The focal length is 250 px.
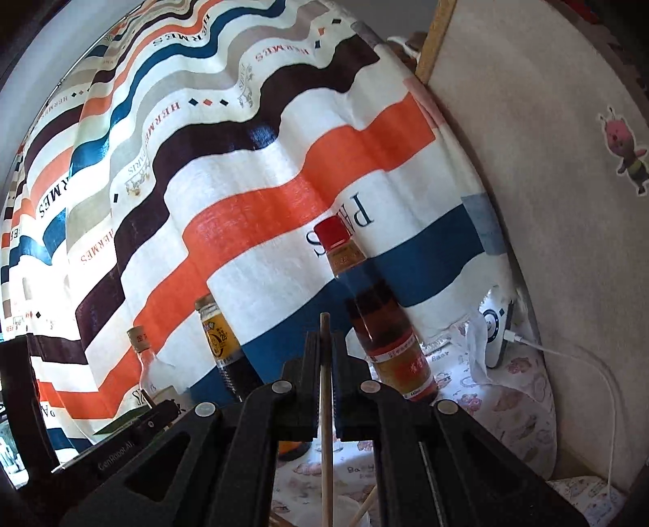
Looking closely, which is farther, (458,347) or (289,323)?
(458,347)

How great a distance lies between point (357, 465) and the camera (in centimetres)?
22.0

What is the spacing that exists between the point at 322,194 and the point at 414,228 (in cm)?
12.1

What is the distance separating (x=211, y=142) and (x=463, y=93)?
0.29 m

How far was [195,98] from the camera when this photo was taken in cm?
25.8

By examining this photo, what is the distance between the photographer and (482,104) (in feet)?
0.47

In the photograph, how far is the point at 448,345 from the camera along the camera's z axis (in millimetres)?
336

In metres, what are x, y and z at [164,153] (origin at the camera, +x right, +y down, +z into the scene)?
(-0.202, -0.152, 0.239)

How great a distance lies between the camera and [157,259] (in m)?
0.30

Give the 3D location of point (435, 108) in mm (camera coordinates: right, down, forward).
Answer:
(112, -168, 194)

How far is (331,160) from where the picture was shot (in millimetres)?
246

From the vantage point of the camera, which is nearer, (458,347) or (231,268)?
(231,268)

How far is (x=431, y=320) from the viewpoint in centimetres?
24.7

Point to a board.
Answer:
(547,203)

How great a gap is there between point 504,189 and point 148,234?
44.7 cm

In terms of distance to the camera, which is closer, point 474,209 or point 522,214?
point 522,214

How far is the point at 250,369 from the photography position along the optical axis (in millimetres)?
274

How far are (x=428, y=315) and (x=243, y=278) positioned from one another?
0.642ft
